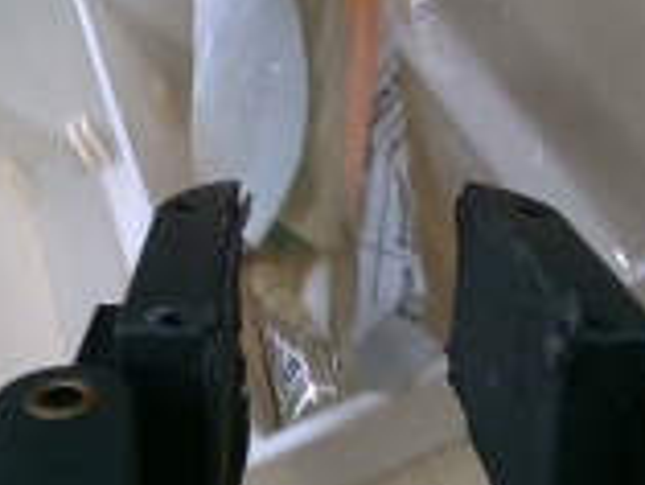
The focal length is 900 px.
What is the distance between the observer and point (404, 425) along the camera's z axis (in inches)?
6.69

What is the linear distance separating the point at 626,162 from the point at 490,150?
0.034 meters

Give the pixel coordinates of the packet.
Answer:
[297, 6]

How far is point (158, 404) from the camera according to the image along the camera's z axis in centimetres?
7.5

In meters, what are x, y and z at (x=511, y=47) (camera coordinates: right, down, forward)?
(0.052, -0.055, 0.250)

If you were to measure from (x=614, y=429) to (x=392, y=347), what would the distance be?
0.250 feet

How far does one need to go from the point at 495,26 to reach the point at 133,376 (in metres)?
0.205

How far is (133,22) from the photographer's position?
23.6 centimetres

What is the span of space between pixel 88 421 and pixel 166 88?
0.609 feet

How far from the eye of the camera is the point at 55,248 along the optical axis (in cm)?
25.1

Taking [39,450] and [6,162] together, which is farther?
[6,162]

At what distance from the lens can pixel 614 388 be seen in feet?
0.250

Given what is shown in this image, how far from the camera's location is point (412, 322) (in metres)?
0.154

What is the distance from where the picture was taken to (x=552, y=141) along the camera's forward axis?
0.233 meters

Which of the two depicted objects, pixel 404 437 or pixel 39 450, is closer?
pixel 39 450

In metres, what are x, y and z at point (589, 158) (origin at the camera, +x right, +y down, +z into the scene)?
(0.066, -0.021, 0.227)

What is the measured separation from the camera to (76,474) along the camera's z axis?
6.2 centimetres
